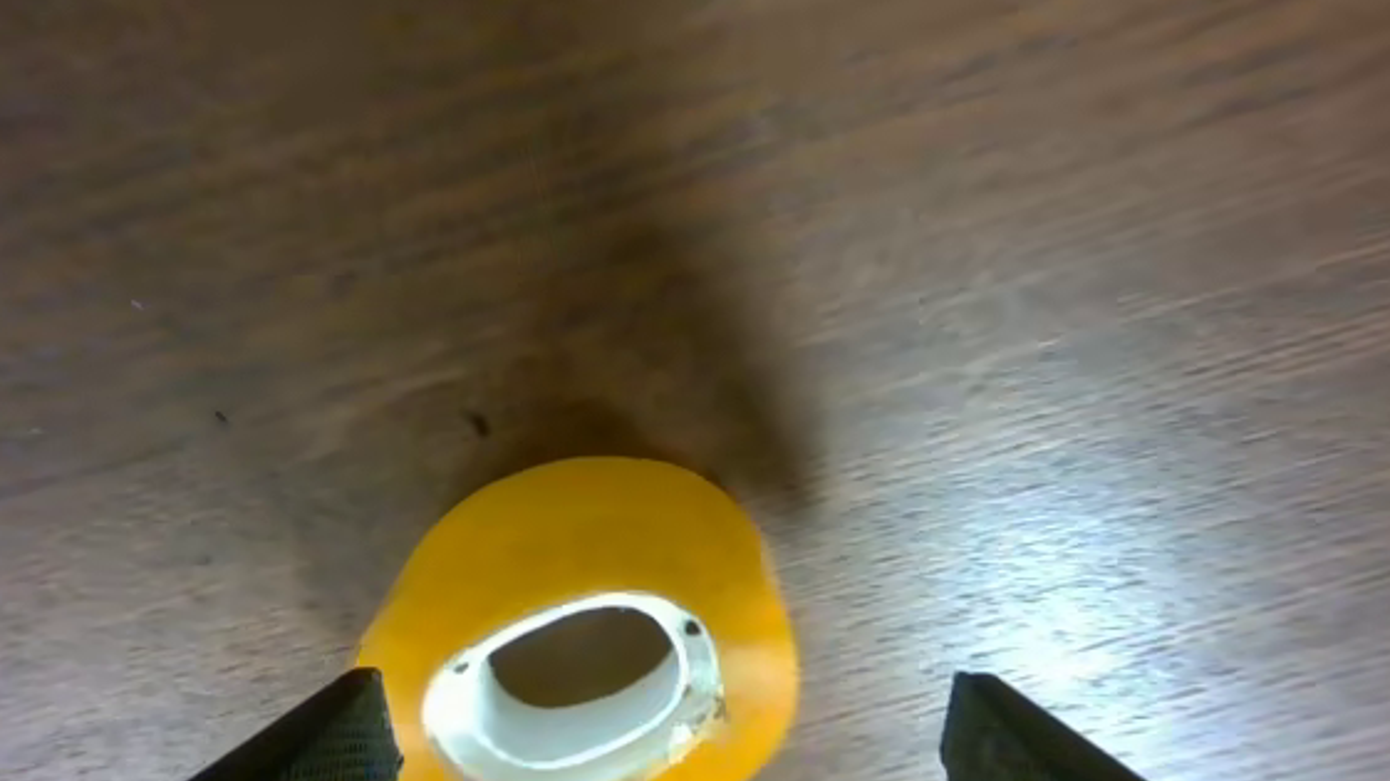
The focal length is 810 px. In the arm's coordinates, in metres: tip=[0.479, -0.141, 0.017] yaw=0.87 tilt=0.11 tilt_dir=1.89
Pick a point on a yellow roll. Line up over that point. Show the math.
Yellow roll: at (583, 658)
Where the gripper would land: (668, 662)
Error right in the image ≈ -0.012 m
Error up in the image ≈ -0.012 m
Image right, in the arm's axes = (cos(yaw), sin(yaw)) = (cos(0.87), sin(0.87)) = (0.645, 0.764)
Image up, in the arm's axes = (-sin(yaw), cos(yaw)) = (-0.764, 0.645)
Move = error right * image right + error up * image up = -0.012 * (0.645, 0.764) + (-0.012) * (-0.764, 0.645) = (0.001, -0.017) m
Target = tip + move = (0.479, -0.141) + (0.001, -0.017) = (0.480, -0.158) m
Length of the move = sqrt(0.001^2 + (-0.017)^2) = 0.017 m
Lined up before moving (within 0.02 m)? 0.017 < 0.02, so yes
